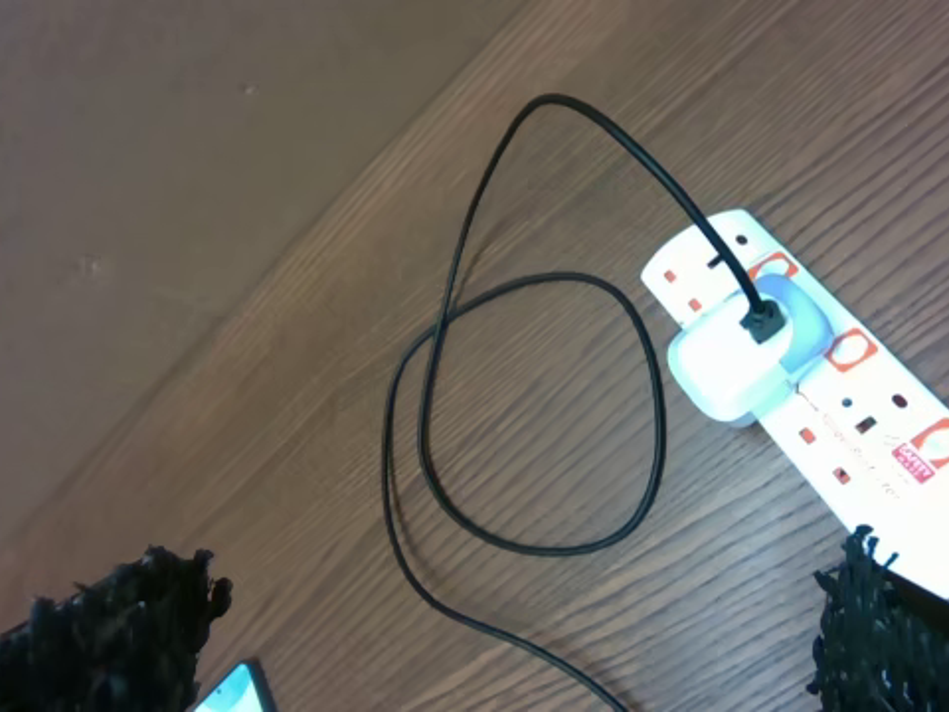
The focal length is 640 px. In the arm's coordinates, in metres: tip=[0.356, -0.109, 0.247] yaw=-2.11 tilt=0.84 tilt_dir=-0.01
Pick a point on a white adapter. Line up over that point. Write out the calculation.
White adapter: at (908, 475)
Where the gripper would land: (779, 550)
Gap right in the image ≈ 0.058 m
Gap up in the image ≈ 0.031 m
Image right, in the arm's axes = (cos(yaw), sin(yaw)) = (cos(-2.11), sin(-2.11)) = (-0.513, -0.858)
Image up, in the arm's axes = (-sin(yaw), cos(yaw)) = (0.858, -0.513)
Move = gap right × image right + gap up × image up = 0.058 × (-0.513, -0.858) + 0.031 × (0.858, -0.513) = (-0.003, -0.066) m
Goal = tip + move = (0.356, -0.109) + (-0.003, -0.066) = (0.353, -0.175) m
Length of the move = √((-0.003)² + (-0.066)²) = 0.066 m
Lined up already (within 0.02 m)? 0.066 ≥ 0.02, so no
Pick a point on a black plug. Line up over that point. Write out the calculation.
Black plug: at (762, 323)
Where the gripper would land: (779, 550)
Gap right in the image ≈ 0.012 m (measured in the arm's xy plane; from this camera angle, the point appears left of the landing spot)
Gap up in the image ≈ 0.092 m
Image right, in the arm's axes = (cos(yaw), sin(yaw)) = (cos(-2.11), sin(-2.11)) = (-0.513, -0.858)
Image up, in the arm's axes = (-sin(yaw), cos(yaw)) = (0.858, -0.513)
Move = gap right × image right + gap up × image up = 0.012 × (-0.513, -0.858) + 0.092 × (0.858, -0.513) = (0.073, -0.057) m
Goal = tip + move = (0.356, -0.109) + (0.073, -0.057) = (0.429, -0.166) m
Length of the move = √(0.073² + (-0.057)²) = 0.093 m
Lined up already (within 0.02 m)? 0.093 ≥ 0.02, so no
